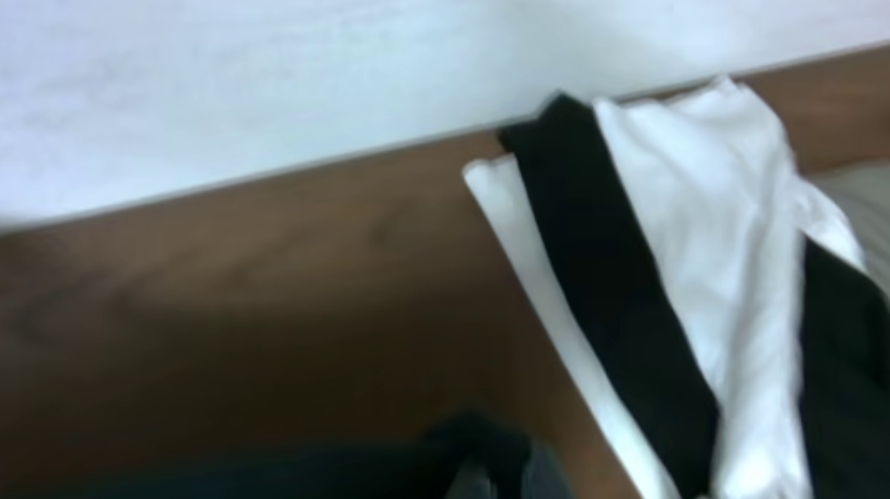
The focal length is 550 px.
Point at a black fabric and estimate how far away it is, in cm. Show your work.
Location: (585, 218)
Endpoints: (576, 319), (661, 283)
Size in the image = sqrt((661 - 576)**2 + (319 - 283)**2) = 92 px
True size ~ 7.1 cm
Distance from the camera = focal length * true size / size in the image = 550 * 7.1 / 92 = 42.4 cm
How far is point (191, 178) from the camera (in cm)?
50.4
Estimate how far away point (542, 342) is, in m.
0.435
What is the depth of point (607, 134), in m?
0.458
